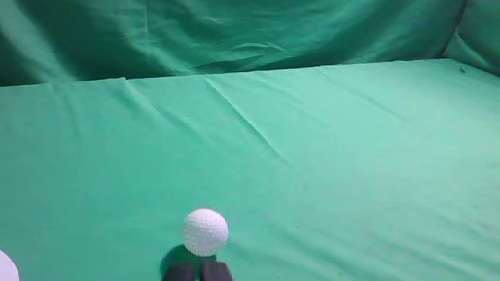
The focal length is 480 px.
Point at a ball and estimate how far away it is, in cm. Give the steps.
Position in the image: (204, 232)
Opposite edges: (183, 232), (228, 232)
Apparent size = 228 - 183 = 45 px
Physical size ≈ 3.8 cm
Distance = focal length · physical size / apparent size = 480 · 3.8 / 45 = 40.5 cm
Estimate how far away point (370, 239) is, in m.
0.445
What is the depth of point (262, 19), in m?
0.818
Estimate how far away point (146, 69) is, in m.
0.797
